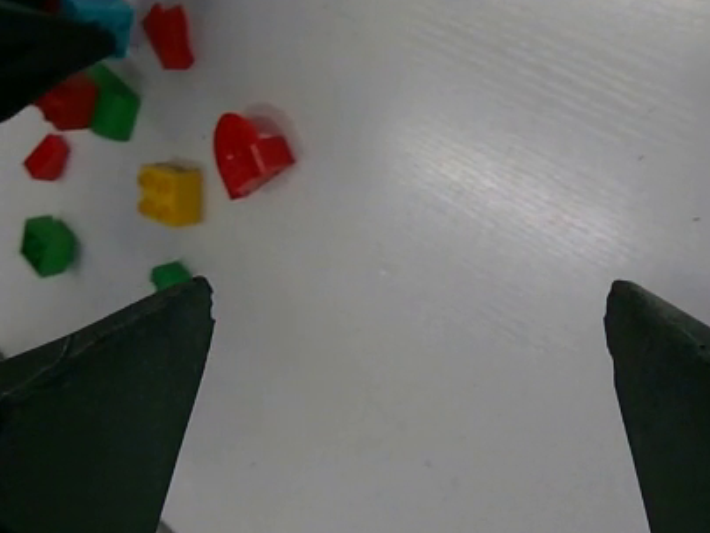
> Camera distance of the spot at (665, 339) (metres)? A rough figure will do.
about 0.11 metres
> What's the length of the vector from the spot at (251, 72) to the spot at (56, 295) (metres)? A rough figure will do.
about 0.29 metres
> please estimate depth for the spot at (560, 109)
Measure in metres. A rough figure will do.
about 0.26 metres
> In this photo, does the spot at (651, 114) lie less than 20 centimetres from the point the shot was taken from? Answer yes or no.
no
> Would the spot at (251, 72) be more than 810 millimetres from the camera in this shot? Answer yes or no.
no
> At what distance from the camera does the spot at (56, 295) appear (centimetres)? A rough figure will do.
about 56 centimetres
